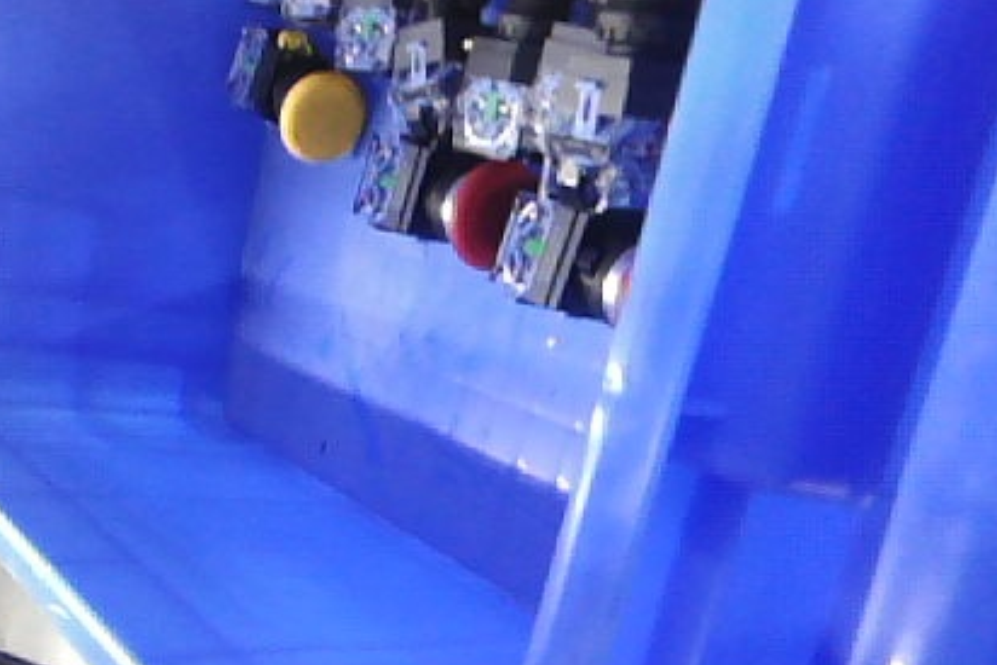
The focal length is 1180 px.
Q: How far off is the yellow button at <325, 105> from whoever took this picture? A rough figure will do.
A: 505 millimetres
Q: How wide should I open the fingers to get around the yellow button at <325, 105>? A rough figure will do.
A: 37 millimetres
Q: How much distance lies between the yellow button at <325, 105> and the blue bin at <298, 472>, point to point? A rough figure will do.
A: 163 millimetres
